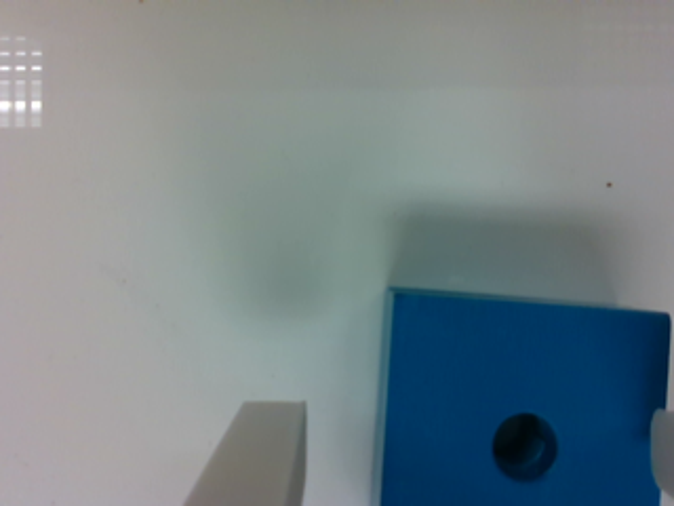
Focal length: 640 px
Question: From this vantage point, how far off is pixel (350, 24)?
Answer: Approximately 18.8 cm.

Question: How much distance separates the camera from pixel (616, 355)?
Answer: Approximately 16.0 cm.

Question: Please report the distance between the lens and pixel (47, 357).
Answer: Approximately 18.7 cm.

